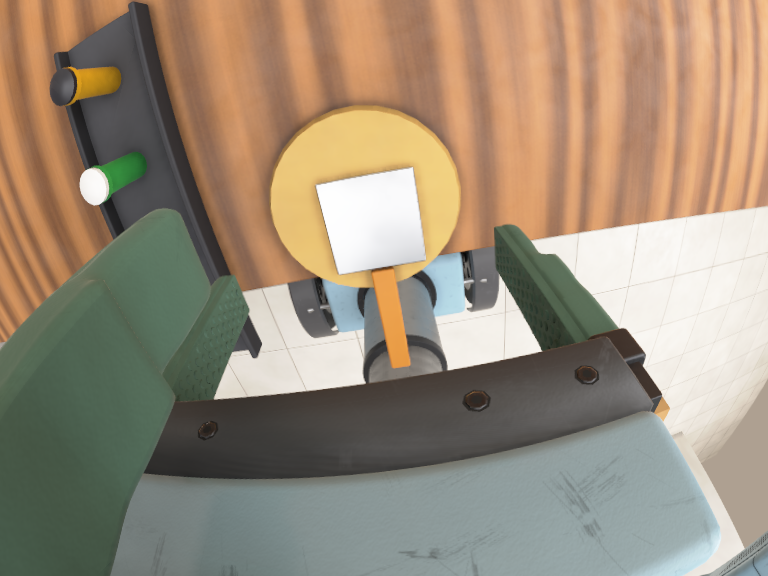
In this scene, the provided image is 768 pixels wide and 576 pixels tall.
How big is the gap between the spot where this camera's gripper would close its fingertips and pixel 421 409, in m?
0.098

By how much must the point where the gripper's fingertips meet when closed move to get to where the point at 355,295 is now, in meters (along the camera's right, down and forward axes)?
(-0.062, 0.026, 0.746)

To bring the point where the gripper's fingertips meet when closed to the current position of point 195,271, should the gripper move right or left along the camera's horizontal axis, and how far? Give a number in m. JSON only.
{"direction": "left", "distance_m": 0.027}

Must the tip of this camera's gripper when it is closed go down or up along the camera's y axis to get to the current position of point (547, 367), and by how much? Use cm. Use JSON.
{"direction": "down", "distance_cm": 2.2}

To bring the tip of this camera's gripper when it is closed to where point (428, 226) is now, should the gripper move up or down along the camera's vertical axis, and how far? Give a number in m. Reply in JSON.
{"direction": "up", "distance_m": 0.038}

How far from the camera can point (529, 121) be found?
0.789ft

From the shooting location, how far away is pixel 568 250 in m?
1.266

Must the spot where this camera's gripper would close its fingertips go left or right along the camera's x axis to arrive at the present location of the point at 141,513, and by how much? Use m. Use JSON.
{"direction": "left", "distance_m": 0.033}

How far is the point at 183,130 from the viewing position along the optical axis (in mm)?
233

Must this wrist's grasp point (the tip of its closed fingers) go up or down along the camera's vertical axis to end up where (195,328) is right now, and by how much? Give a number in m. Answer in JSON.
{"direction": "down", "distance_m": 0.022}

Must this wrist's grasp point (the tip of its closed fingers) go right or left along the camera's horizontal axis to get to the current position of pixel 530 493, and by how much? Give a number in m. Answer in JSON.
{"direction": "right", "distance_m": 0.028}

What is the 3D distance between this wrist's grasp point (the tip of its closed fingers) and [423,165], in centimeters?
12.6

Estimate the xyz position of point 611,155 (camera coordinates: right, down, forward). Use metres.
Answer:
(0.190, -0.111, 0.252)

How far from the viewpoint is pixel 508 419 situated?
0.176ft

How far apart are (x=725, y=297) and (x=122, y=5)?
249.8cm

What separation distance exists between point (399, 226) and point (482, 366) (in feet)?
0.685

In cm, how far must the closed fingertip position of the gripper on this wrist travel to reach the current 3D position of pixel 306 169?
12.6

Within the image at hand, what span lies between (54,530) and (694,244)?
1933 mm

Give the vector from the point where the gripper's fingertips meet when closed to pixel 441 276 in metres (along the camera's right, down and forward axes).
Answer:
(0.147, -0.020, 0.726)

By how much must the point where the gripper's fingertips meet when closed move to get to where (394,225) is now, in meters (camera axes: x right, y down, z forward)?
(0.016, -0.038, 0.112)
